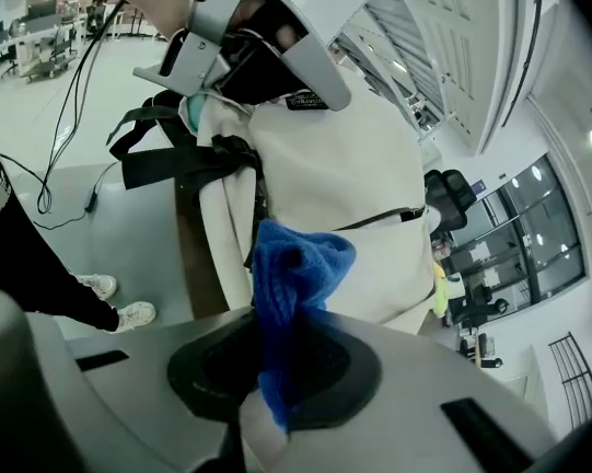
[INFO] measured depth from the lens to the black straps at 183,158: 10.5 cm
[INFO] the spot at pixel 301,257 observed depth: 9.2 cm
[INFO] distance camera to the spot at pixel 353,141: 15.4 cm
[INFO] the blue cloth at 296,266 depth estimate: 9.3 cm
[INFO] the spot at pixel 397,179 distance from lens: 18.5 cm
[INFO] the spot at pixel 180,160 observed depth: 10.4 cm
